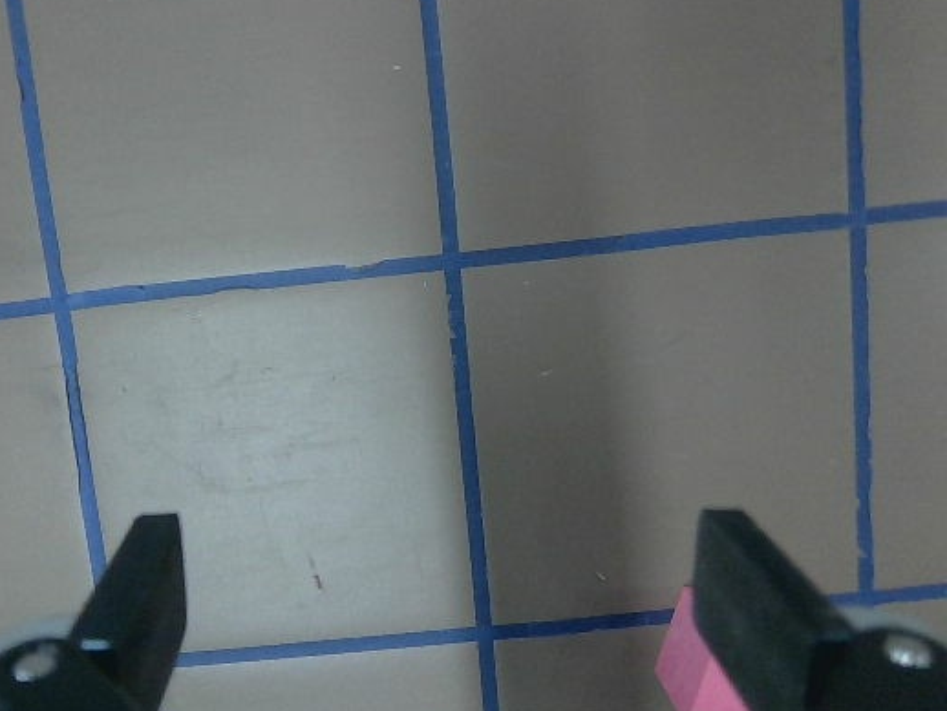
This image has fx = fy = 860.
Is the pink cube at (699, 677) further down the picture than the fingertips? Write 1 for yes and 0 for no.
1
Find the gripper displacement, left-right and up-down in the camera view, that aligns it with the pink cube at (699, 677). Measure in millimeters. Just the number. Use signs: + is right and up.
165, -228
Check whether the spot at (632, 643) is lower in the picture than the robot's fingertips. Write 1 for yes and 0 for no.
1
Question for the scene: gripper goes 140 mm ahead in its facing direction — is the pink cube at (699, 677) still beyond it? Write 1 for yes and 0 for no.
1
